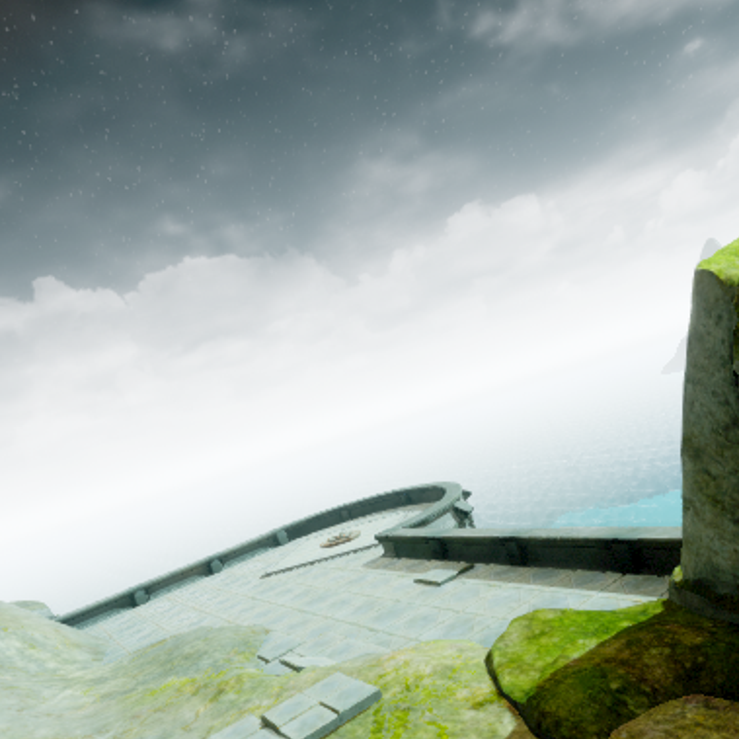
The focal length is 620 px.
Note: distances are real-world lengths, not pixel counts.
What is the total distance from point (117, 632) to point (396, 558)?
471 inches

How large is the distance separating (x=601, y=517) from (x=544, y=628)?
55.7m

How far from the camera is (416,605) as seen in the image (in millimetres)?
16264

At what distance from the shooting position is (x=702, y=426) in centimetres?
927

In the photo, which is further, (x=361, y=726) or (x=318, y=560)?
(x=318, y=560)

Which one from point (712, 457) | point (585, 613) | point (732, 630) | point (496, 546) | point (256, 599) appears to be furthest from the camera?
point (256, 599)

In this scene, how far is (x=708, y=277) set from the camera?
8.78 m

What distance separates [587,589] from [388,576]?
8.06m

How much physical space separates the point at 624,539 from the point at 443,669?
18.2ft

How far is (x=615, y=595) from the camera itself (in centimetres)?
1266

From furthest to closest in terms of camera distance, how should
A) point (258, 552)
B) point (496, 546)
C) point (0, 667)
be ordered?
point (258, 552)
point (0, 667)
point (496, 546)

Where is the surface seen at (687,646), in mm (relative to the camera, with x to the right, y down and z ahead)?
(4456, 3905, 8208)

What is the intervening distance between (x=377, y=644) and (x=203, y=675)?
13.7 ft

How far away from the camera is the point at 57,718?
46.5 ft

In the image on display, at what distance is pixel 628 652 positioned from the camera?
8.49 meters

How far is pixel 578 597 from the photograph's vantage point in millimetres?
13208

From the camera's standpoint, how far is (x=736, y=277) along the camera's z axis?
8405 mm

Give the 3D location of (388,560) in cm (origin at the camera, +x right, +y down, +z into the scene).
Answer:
(75, 703, 2214)

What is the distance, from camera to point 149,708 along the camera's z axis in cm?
1350

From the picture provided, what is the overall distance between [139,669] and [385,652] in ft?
25.6

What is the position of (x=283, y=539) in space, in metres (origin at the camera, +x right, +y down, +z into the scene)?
(-4.50, 9.24, 33.07)

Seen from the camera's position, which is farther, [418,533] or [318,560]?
[318,560]

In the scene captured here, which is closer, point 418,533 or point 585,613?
point 585,613
